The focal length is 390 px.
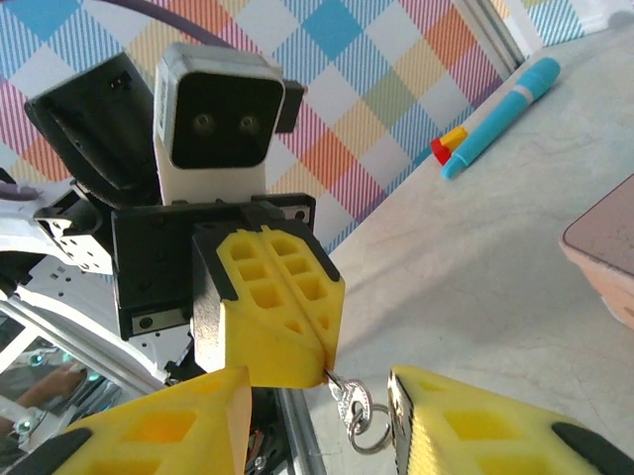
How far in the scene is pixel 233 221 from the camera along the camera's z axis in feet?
0.571

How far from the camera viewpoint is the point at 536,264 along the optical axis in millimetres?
381

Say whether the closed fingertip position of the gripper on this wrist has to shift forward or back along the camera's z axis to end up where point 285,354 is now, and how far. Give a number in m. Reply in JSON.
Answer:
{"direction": "forward", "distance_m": 0.035}

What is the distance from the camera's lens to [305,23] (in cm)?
71.7

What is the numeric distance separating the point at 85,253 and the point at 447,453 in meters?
0.281

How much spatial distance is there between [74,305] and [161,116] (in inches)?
14.27

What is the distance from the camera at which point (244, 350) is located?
0.130 meters

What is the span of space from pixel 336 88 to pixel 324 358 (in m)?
0.716

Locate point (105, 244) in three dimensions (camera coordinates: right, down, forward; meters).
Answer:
(-0.138, 0.004, 0.257)

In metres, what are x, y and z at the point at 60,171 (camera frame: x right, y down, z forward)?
(-0.448, -0.120, 0.687)

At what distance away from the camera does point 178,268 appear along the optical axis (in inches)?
6.78

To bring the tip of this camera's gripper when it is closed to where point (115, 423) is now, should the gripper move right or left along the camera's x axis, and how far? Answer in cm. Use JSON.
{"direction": "left", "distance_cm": 3.5}

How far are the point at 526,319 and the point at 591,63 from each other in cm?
44.9

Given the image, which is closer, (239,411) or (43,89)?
(239,411)

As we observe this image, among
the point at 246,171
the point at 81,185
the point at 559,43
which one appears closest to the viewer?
the point at 246,171

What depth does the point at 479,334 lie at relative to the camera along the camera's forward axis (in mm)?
371

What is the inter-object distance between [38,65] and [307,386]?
2.501 ft

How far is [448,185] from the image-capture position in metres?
0.617

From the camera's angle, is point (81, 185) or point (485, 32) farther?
point (485, 32)

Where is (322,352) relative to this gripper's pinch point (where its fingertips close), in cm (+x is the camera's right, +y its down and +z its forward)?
(0.2, 0.2, 3.4)

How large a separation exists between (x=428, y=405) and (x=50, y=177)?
795mm

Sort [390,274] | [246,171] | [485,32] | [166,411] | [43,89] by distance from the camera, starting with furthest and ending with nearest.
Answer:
[485,32] > [43,89] > [390,274] > [246,171] > [166,411]

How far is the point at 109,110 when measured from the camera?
0.199m

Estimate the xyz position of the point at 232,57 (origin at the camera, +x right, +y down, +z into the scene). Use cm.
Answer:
(-3.0, -6.9, 14.7)

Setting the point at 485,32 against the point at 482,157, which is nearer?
the point at 482,157

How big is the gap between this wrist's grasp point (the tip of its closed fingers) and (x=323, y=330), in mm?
41

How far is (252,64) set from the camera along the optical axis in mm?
148
